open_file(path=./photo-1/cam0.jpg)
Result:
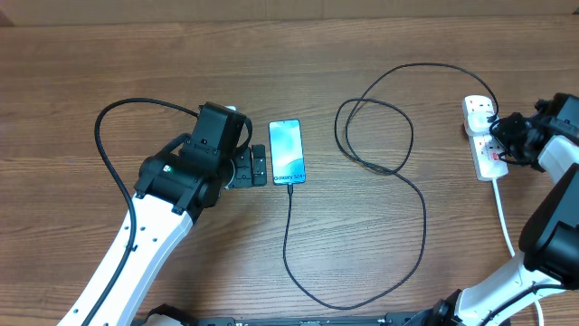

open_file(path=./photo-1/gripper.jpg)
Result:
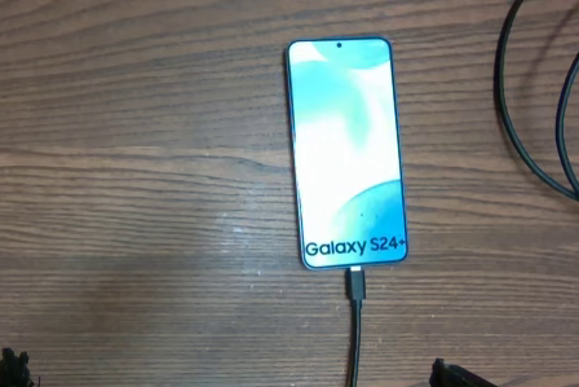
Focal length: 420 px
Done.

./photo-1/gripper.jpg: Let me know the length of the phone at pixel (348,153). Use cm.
The span of the phone at pixel (348,153) along its longest direction is 15.6cm.
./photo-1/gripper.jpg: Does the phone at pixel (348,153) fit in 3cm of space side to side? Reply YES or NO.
NO.
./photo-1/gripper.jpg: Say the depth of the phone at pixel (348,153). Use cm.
The depth of the phone at pixel (348,153) is 28.9cm.
